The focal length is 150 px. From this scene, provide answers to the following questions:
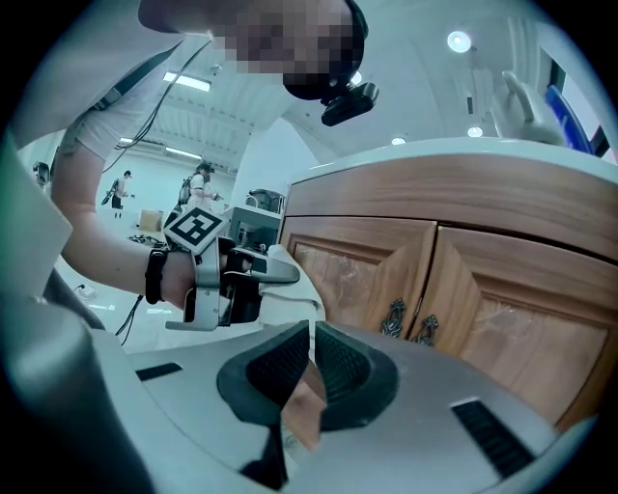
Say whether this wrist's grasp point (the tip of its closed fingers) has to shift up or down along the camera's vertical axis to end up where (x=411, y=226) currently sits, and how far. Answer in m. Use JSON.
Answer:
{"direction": "up", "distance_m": 0.072}

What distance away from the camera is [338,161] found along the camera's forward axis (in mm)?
224

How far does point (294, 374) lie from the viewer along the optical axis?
3.07 inches

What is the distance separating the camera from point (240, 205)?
1015mm

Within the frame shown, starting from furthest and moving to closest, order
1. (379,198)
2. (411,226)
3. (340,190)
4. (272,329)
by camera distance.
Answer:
(340,190), (379,198), (411,226), (272,329)

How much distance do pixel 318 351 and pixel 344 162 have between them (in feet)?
0.811

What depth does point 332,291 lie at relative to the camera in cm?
21.1

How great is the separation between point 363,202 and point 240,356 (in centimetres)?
19.5

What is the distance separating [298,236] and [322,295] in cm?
12.3

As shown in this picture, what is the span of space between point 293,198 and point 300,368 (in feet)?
1.002

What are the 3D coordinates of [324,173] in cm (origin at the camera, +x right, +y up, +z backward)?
(2.5, 13.0, -24.7)

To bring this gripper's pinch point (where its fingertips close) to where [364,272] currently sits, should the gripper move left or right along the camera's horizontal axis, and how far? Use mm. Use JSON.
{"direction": "right", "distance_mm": 74}

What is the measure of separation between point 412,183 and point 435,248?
0.073m

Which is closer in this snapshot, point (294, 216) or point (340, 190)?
point (340, 190)

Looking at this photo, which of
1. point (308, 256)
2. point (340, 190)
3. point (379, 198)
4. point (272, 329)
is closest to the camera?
point (272, 329)

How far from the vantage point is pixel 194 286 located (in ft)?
0.476

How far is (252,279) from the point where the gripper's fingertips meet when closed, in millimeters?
111

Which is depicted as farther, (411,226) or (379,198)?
(379,198)

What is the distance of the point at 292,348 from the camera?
8.0 cm

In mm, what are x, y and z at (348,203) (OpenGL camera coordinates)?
(53, 60, -200)

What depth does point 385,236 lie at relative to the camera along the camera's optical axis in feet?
0.504

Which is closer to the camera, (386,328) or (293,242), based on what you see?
(386,328)

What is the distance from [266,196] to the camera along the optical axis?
269.8cm

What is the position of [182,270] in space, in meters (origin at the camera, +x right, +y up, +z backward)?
(-0.155, -0.031, -0.140)

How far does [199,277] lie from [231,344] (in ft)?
0.380

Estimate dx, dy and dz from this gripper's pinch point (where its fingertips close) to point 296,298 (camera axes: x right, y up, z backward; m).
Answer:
(-0.013, -0.023, -0.094)

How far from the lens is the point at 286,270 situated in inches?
8.33
